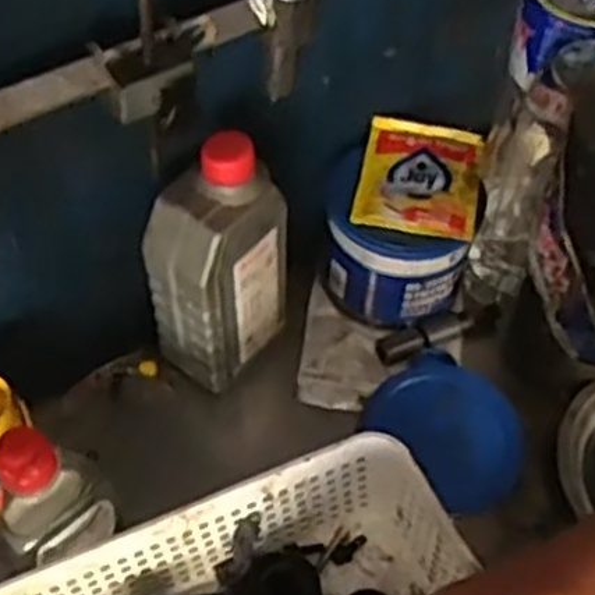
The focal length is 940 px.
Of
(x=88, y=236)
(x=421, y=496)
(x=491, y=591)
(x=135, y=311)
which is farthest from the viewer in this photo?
(x=135, y=311)

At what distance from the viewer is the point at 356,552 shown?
573 mm

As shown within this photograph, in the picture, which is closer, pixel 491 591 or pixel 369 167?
pixel 491 591

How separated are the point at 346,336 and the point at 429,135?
0.151 meters

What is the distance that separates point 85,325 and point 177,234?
0.407 ft

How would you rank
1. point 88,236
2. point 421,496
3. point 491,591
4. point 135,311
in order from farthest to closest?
point 135,311 > point 88,236 > point 421,496 > point 491,591

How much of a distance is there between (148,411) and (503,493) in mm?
247

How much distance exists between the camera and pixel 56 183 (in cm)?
53.9

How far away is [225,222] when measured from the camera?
55.4 centimetres

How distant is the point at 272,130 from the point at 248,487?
0.232 meters

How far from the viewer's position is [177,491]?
26.73 inches

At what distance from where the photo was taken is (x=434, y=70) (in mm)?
715

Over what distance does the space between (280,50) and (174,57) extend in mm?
75

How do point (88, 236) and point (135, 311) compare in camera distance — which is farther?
point (135, 311)

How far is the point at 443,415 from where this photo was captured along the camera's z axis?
615mm

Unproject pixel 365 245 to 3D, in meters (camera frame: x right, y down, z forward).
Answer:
(0.044, -0.034, 0.626)

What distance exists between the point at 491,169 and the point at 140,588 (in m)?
0.365

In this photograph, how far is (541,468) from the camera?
629 millimetres

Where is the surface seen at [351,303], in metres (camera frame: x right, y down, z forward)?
(0.038, 0.004, 0.675)

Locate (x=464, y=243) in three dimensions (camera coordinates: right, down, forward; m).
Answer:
(0.108, -0.035, 0.623)

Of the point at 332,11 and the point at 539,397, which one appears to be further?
the point at 539,397

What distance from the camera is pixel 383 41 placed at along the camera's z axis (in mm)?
613

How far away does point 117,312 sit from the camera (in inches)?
25.36
